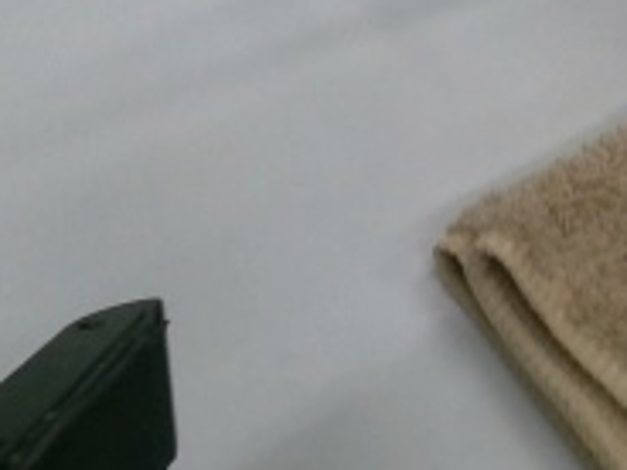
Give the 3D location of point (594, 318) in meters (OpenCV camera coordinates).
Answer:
(0.059, 0.018, 0.150)

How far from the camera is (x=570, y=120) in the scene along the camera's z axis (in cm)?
19.5

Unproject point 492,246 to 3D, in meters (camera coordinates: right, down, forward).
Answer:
(0.039, 0.003, 0.157)

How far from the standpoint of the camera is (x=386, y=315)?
0.517 feet

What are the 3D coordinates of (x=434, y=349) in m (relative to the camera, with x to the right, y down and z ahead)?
(0.026, 0.024, 0.153)

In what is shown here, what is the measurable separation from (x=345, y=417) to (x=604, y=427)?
5.1 cm

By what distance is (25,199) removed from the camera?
17.1 centimetres

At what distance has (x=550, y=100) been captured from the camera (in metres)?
0.199

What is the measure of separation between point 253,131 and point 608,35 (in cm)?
11.1

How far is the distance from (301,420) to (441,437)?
28mm

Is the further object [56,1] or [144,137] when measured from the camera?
[56,1]

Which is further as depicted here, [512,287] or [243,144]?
[243,144]

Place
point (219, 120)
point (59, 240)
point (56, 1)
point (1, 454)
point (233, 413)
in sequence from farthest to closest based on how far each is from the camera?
point (56, 1)
point (219, 120)
point (59, 240)
point (233, 413)
point (1, 454)

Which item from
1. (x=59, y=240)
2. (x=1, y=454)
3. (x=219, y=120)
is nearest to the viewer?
(x=1, y=454)

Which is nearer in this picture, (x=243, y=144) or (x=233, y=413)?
(x=233, y=413)

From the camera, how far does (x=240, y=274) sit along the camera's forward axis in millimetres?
162

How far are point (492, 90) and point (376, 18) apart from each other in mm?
40

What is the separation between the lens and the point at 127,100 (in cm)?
18.9

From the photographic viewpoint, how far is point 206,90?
0.633ft

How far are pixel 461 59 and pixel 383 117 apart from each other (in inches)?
1.31

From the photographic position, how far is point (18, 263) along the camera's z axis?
0.528 feet

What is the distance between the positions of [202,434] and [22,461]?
3.10 inches

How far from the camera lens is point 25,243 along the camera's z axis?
0.538 feet
